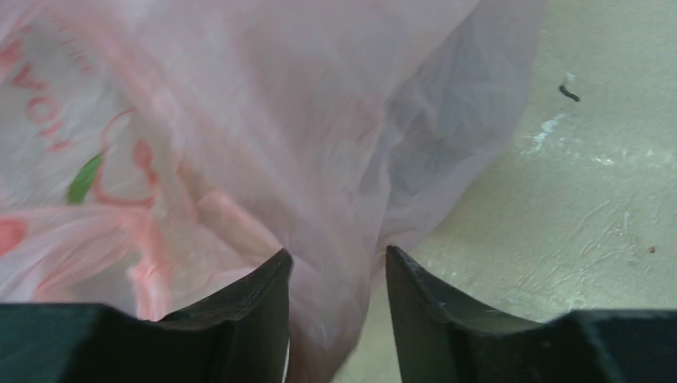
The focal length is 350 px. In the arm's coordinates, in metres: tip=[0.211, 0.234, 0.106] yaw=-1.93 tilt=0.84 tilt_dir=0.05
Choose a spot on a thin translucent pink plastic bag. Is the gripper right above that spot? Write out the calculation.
Thin translucent pink plastic bag: at (294, 123)
Where the gripper would land: (380, 236)
Gap right in the image ≈ -0.051 m
Gap up in the image ≈ 0.066 m
Image right, in the arm's axes = (cos(yaw), sin(yaw)) = (cos(-1.93), sin(-1.93)) = (-0.352, -0.936)
Image up, in the arm's axes = (-sin(yaw), cos(yaw)) = (0.936, -0.352)
Move = gap right · image right + gap up · image up = -0.051 · (-0.352, -0.936) + 0.066 · (0.936, -0.352) = (0.080, 0.025) m
Goal = tip + move = (0.211, 0.234) + (0.080, 0.025) = (0.291, 0.259) m
Length of the move = √(0.080² + 0.025²) = 0.084 m
Lined up (within 0.02 m)? 0.084 ≥ 0.02, so no
